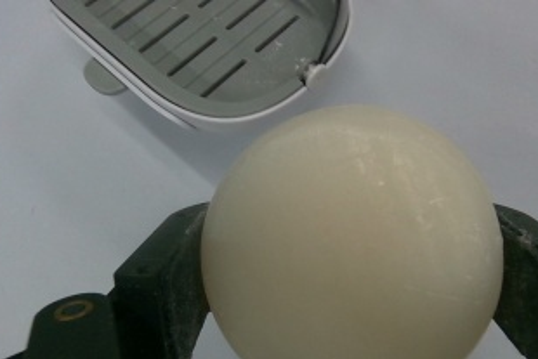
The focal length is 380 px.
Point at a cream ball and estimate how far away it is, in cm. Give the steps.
Location: (353, 243)
Edge pixels: (202, 256), (502, 256)
Span in the image = 502 - 202 = 300 px
Physical span: about 6.4 cm
Distance = focal length * physical span / span in the image = 380 * 6.4 / 300 = 8.1 cm
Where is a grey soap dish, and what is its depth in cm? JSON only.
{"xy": [221, 59], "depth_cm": 15.2}
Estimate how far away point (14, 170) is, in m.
0.196
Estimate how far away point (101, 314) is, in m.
0.063
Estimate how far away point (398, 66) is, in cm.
17.8
